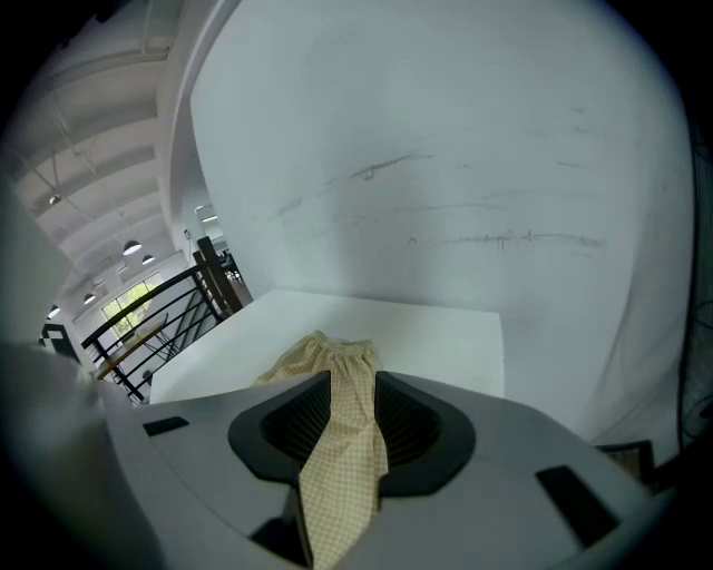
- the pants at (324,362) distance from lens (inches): 10.0
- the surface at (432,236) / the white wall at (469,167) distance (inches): 5.3
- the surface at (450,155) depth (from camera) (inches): 8.1
